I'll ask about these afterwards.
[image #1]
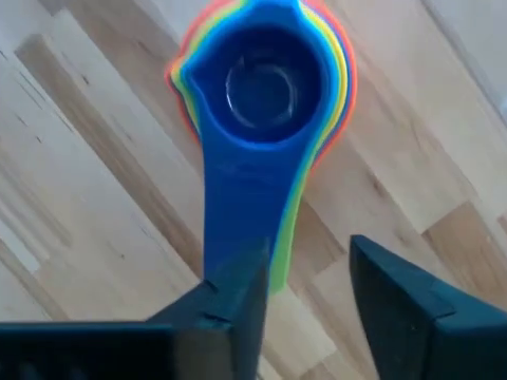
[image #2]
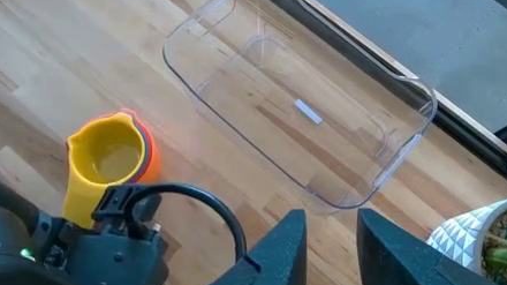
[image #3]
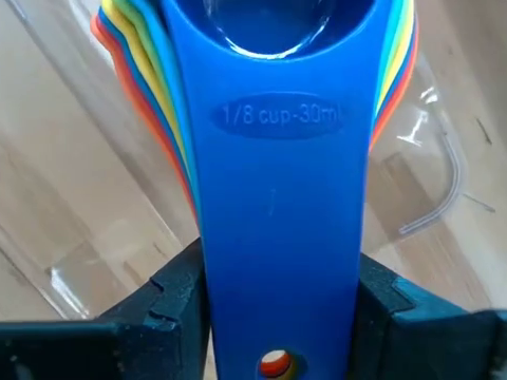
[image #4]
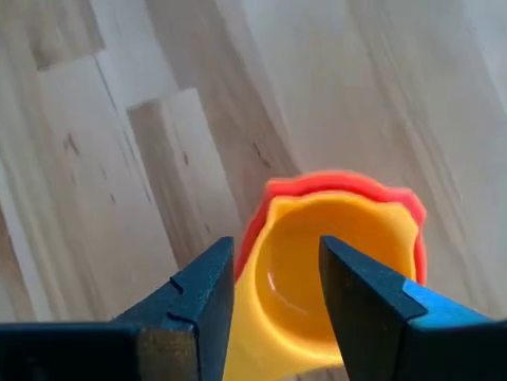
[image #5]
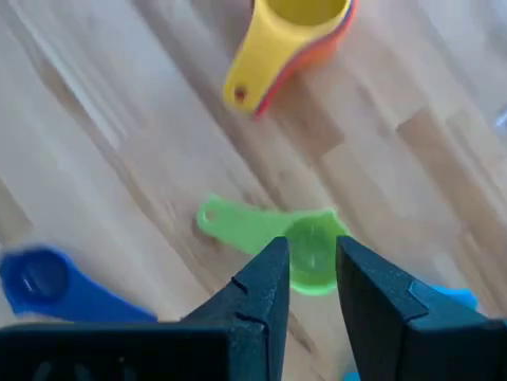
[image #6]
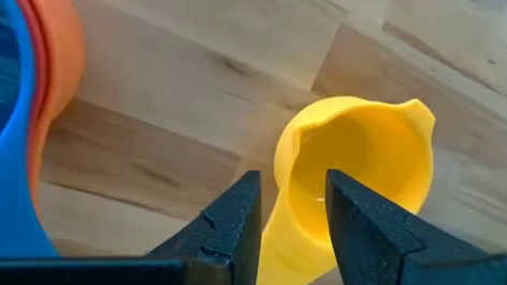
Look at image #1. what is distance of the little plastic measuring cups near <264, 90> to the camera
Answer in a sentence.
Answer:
The little plastic measuring cups near <264, 90> appears at a camera distance of 155 millimetres.
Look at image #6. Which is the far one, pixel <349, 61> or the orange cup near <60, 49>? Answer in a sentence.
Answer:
Of pixel <349, 61> and the orange cup near <60, 49>, the one with the larger depth is pixel <349, 61>.
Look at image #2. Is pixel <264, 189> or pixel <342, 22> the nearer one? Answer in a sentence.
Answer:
The nearer to the camera, of pixel <264, 189> and pixel <342, 22>, is pixel <264, 189>.
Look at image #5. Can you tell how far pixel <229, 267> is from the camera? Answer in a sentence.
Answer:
Along the camera's viewing axis, pixel <229, 267> is 309 millimetres out.
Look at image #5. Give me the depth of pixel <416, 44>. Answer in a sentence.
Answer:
The z-distance from the camera to pixel <416, 44> is 313 millimetres.
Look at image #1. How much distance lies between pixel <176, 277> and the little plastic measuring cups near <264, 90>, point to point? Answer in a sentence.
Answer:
The direct distance between pixel <176, 277> and the little plastic measuring cups near <264, 90> works out to 139 millimetres.
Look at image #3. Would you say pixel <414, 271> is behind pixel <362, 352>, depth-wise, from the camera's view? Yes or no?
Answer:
Yes
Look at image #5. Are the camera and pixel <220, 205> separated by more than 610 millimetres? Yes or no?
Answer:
No
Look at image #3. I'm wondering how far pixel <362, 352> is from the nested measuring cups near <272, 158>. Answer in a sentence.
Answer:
Measured in 3D, the distance from the nested measuring cups near <272, 158> to pixel <362, 352> is 43 millimetres.
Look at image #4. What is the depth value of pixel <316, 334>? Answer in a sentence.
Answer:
The depth at pixel <316, 334> is 153 millimetres.
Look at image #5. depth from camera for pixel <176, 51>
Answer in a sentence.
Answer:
The range from the camera to pixel <176, 51> is 319 millimetres.
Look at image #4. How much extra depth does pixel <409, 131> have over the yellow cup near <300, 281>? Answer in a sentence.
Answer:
The camera's distance to pixel <409, 131> is greater than its distance to the yellow cup near <300, 281> by 46 millimetres.
